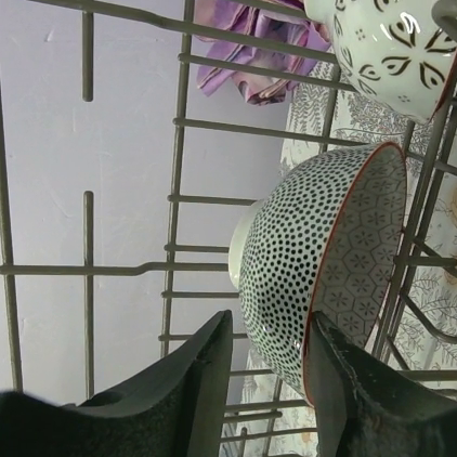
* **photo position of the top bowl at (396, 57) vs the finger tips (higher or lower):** Higher
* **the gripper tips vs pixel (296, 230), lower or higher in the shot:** Lower
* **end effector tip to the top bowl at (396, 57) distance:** 9.7 cm
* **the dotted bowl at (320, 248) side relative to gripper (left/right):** Right
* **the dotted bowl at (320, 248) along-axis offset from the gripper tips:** 0.6 cm
